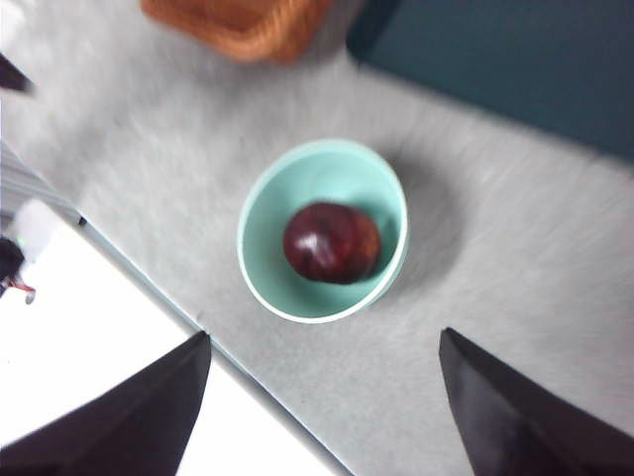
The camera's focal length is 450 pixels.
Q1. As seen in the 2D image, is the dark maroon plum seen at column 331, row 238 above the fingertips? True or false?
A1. true

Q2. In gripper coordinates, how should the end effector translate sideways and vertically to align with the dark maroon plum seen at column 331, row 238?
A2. right by 0.3 centimetres; down by 2.8 centimetres

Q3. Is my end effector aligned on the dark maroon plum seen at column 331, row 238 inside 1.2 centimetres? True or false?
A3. false

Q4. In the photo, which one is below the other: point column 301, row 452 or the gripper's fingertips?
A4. point column 301, row 452

